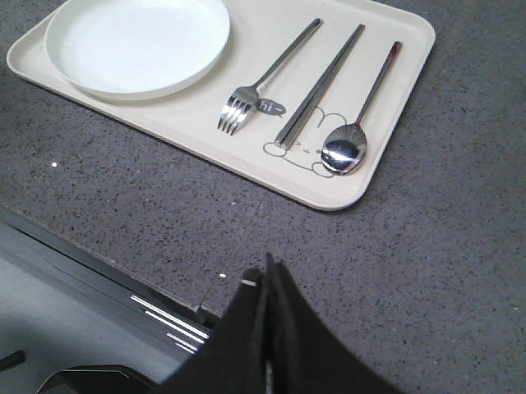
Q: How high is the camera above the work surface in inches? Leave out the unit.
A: 11.4
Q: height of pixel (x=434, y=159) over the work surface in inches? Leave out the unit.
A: 0.0
